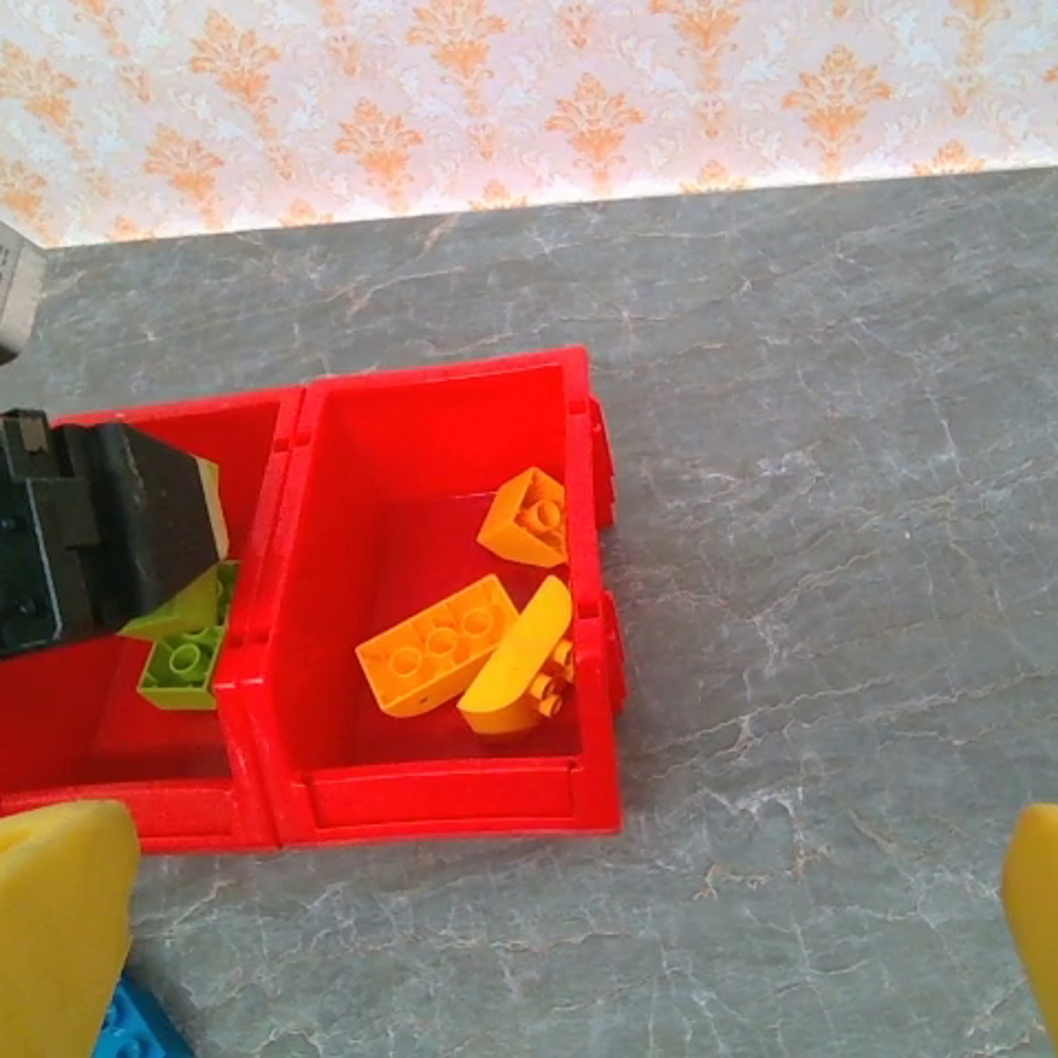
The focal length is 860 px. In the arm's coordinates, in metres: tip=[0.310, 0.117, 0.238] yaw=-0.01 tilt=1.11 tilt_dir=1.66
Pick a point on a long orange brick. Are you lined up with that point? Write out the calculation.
Long orange brick: at (435, 646)
Where the gripper would land, going straight down: (712, 1055)
Error right in the picture ~ -0.095 m
Error up in the picture ~ 0.140 m
Picture right, in the arm's axes = (cos(yaw), sin(yaw)) = (cos(-0.01), sin(-0.01)) = (1.000, -0.010)
Picture up, in the arm's axes = (-sin(yaw), cos(yaw)) = (0.010, 1.000)
Move = error right * picture right + error up * picture up = -0.095 * (1.000, -0.010) + 0.140 * (0.010, 1.000) = (-0.094, 0.141) m
New position = tip + move = (0.310, 0.117) + (-0.094, 0.141) = (0.216, 0.258) m
Distance to move = sqrt((-0.094)**2 + 0.141**2) = 0.169 m
Lined up (within 0.02 m)? 0.169 >= 0.02, so no
